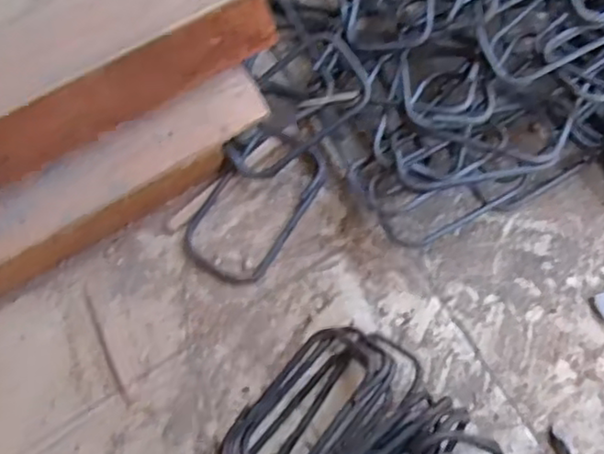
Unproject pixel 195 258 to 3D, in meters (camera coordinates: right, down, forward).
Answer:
(-0.095, 0.028, 0.622)

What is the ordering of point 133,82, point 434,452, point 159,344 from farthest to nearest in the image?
point 159,344 > point 133,82 > point 434,452

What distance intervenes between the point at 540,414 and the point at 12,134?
0.490m

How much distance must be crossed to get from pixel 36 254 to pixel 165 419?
18.6 centimetres

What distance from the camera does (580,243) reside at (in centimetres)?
58.2

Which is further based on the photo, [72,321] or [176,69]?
[72,321]

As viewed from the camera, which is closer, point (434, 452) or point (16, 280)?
point (434, 452)

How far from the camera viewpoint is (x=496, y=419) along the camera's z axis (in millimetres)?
554

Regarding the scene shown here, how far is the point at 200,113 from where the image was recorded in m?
0.590

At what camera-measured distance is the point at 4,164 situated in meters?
0.567

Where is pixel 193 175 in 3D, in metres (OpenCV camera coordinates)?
(-0.099, -0.048, 0.622)

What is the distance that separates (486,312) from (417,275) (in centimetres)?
7.0

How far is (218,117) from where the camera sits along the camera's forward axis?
58.9 cm

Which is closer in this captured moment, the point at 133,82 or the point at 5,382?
the point at 133,82

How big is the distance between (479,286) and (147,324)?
30.0cm

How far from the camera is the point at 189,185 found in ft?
2.070

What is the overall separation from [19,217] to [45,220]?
0.069 feet

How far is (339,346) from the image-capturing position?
0.583m

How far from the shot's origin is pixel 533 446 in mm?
543

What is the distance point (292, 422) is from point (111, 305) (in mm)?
195

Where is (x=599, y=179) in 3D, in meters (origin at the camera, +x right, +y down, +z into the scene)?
(0.280, -0.044, 0.591)

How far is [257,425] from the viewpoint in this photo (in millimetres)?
569

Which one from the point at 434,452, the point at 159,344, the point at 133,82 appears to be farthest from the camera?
the point at 159,344
